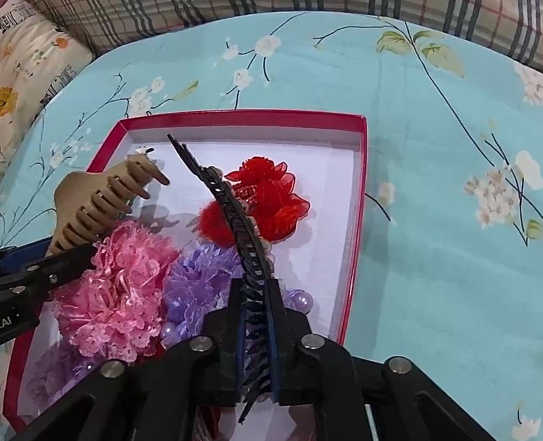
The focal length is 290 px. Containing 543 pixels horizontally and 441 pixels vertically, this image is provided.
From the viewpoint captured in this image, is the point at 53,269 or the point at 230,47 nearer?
the point at 53,269

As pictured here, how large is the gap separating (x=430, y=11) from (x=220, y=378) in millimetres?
318

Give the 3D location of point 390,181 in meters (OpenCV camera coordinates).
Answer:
(0.079, -0.025, 0.177)

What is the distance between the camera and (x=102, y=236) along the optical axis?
0.516 feet

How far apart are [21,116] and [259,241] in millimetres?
450

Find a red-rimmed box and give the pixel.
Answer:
[354, 219]

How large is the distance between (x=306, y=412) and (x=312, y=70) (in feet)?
0.774

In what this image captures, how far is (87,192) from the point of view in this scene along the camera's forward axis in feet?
0.495

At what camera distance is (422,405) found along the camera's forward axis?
5.7 cm

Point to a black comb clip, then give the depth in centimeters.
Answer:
(232,214), 13.7 centimeters

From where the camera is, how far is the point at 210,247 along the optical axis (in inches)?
5.95

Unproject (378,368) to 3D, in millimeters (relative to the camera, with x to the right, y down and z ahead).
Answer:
(31, 42, 70)

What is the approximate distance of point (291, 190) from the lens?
0.555ft

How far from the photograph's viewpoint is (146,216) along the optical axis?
7.80 inches

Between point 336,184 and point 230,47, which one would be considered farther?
point 230,47

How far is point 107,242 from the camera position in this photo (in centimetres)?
15.4

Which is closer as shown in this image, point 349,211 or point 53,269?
point 53,269

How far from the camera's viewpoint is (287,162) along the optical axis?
196 mm

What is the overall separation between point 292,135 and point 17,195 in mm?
338
